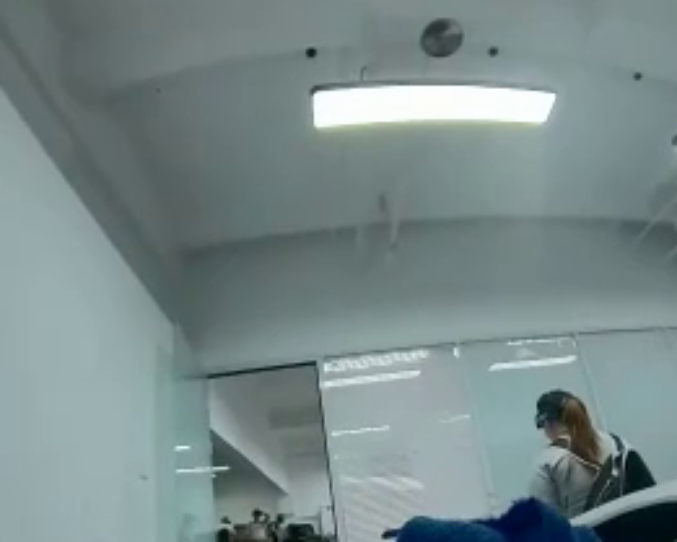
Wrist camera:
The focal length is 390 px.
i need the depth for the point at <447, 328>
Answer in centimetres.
317.8 centimetres.
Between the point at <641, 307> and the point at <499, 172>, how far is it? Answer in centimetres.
185.4 centimetres.
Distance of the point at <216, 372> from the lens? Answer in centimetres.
298.3 centimetres.
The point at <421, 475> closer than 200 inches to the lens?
Yes.
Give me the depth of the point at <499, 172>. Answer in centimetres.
327.9 centimetres.
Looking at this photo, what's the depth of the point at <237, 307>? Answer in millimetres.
3253 millimetres.
